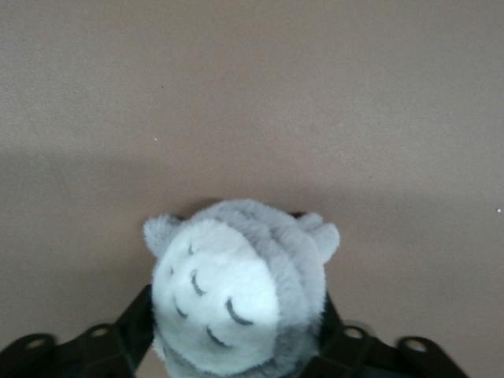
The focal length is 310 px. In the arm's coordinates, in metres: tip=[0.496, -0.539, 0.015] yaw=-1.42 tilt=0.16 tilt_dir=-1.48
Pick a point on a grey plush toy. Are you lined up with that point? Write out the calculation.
Grey plush toy: at (236, 298)
Where the gripper would land: (235, 307)
Gap right in the image: about -0.004 m
Gap up in the image: about 0.028 m
Image right, in the arm's axes = (cos(yaw), sin(yaw)) = (cos(-1.42), sin(-1.42)) = (0.150, -0.989)
Image up, in the arm's axes = (-sin(yaw), cos(yaw)) = (0.989, 0.150)
Move = gap right * image right + gap up * image up = -0.004 * (0.150, -0.989) + 0.028 * (0.989, 0.150) = (0.027, 0.008) m
New position = tip + move = (0.496, -0.539) + (0.027, 0.008) = (0.523, -0.531) m
Length of the move = sqrt(0.027^2 + 0.008^2) = 0.028 m
Lined up (within 0.02 m)? 0.028 >= 0.02, so no
